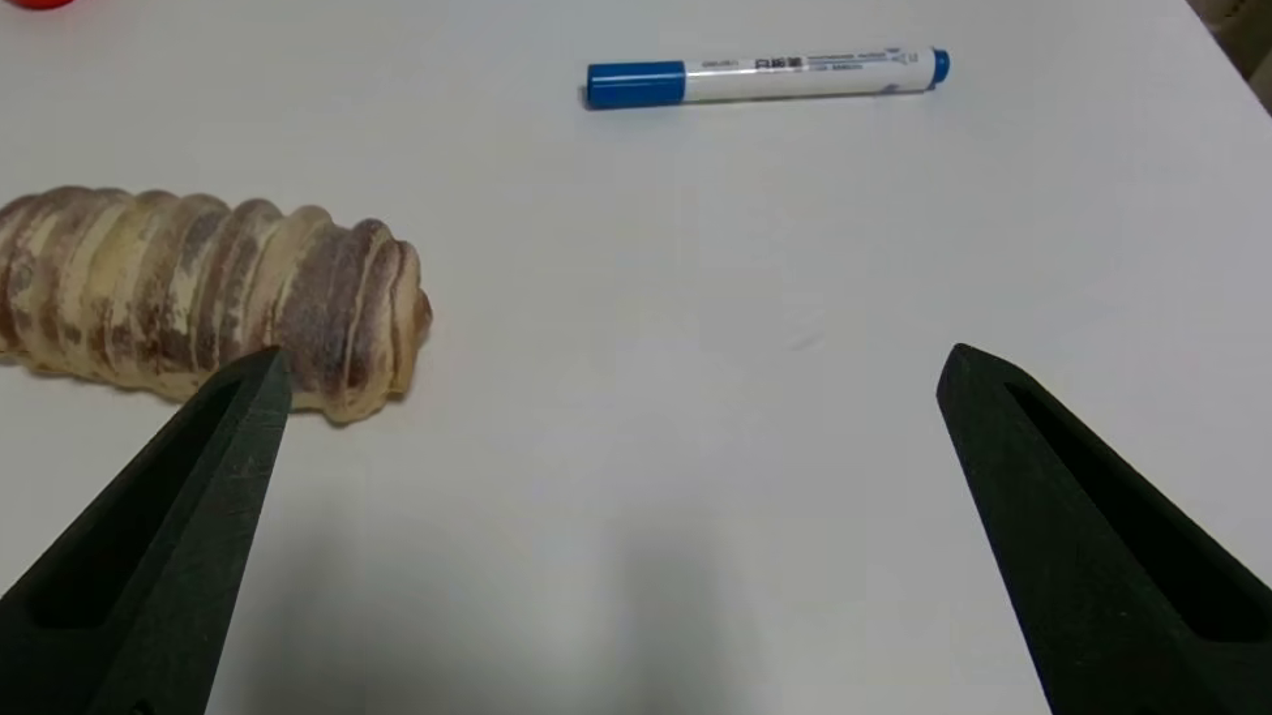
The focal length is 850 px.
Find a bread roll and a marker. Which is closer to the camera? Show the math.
Bread roll: pixel (188, 292), depth: about 25.0 cm
Marker: pixel (761, 75), depth: about 34.4 cm
Compare the depths: 25.0 < 34.4
Closer to the camera: bread roll
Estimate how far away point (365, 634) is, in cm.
23.2
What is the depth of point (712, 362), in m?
0.281
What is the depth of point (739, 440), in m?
0.264
